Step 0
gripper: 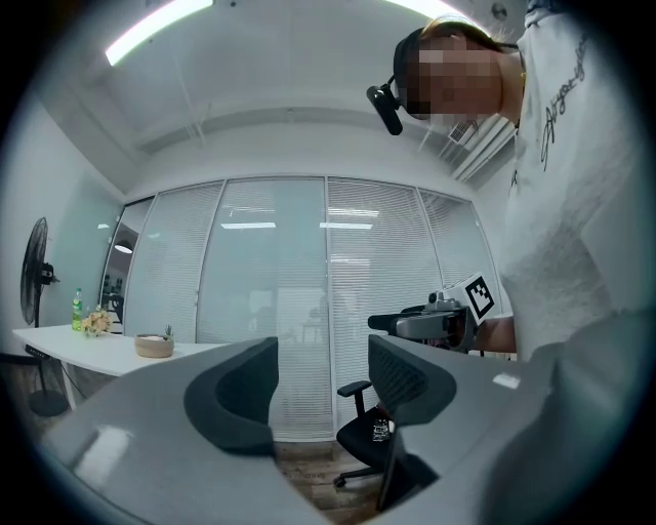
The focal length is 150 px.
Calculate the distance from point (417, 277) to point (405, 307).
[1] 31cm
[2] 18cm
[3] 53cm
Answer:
[1]
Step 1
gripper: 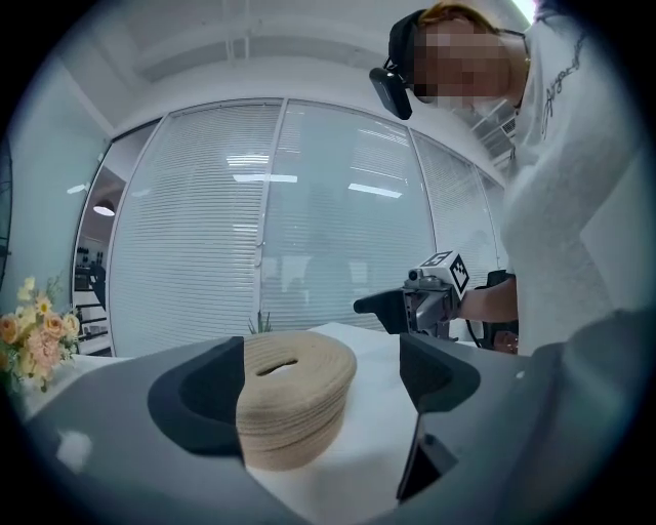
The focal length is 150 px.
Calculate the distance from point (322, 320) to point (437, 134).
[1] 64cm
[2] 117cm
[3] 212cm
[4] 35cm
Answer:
[3]
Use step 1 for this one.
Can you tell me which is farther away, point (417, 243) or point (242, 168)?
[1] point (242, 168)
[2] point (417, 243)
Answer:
[2]
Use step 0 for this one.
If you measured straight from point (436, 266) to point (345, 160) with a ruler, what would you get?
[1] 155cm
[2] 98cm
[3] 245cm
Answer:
[1]
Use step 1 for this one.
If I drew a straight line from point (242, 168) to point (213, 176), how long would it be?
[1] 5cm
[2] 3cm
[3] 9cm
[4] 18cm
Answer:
[4]
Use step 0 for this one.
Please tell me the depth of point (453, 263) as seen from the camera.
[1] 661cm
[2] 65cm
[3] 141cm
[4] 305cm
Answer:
[3]
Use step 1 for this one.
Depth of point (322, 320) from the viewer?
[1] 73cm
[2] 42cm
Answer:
[1]
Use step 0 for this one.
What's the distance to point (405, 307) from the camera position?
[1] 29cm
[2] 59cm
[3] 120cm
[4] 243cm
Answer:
[3]
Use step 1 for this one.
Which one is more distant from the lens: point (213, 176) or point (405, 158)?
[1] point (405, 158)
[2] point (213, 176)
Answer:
[1]
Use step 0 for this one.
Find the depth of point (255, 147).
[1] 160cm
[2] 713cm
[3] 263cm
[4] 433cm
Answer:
[1]
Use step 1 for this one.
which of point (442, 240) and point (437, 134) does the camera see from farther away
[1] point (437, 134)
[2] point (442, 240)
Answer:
[1]
